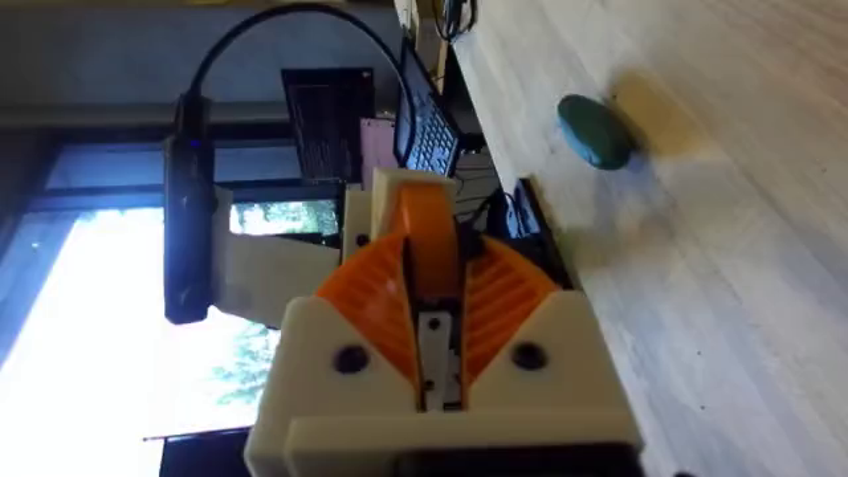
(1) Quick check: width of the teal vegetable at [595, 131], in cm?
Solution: I'd put it at 3.6 centimetres.
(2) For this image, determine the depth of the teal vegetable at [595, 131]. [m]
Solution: Roughly 0.322 metres.
